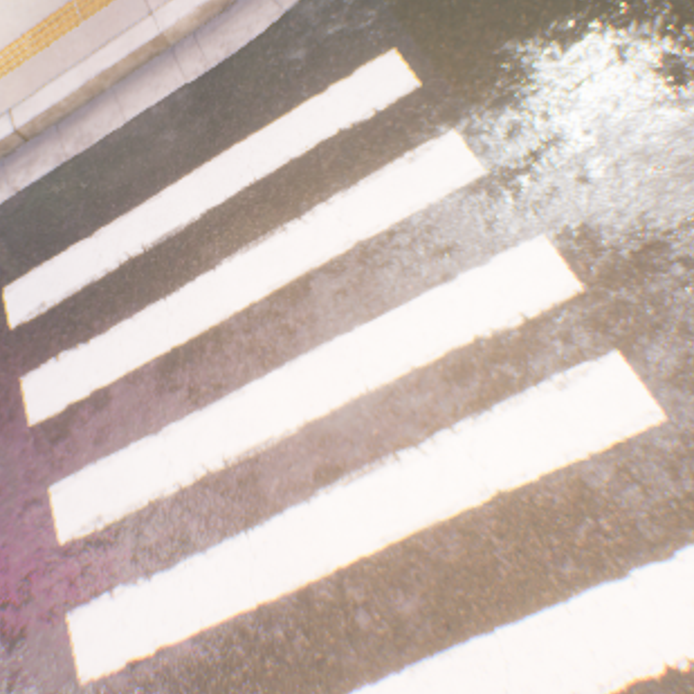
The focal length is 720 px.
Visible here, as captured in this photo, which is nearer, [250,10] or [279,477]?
[279,477]

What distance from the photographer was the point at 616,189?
388 cm

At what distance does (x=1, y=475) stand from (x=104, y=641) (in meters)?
1.21

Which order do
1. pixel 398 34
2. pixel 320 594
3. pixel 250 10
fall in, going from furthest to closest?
pixel 250 10 → pixel 398 34 → pixel 320 594

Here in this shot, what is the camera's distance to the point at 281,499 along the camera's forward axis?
396 centimetres

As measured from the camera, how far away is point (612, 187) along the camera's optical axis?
12.8 feet

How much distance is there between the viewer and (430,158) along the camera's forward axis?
13.7ft

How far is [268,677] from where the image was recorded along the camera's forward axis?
12.4 feet

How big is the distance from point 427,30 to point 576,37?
840 millimetres

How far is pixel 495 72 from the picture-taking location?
13.8ft

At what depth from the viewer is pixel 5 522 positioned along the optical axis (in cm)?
437

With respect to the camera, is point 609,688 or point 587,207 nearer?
point 609,688

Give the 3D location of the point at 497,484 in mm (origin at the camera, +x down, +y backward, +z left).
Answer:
(583, -3719, -643)

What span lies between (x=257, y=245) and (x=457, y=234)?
117 centimetres

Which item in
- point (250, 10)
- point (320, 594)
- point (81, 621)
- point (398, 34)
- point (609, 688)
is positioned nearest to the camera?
point (609, 688)

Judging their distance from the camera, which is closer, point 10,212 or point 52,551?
point 52,551

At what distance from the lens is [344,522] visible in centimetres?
386

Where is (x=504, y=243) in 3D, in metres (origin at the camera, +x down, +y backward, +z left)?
(-0.57, -3.97, -0.79)

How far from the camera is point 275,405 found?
4.09 m

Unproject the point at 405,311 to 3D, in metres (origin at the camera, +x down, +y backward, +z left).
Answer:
(-0.22, -4.02, -0.28)

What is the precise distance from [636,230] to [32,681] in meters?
3.94

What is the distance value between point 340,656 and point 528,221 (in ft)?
7.56

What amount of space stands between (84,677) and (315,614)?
1.34m
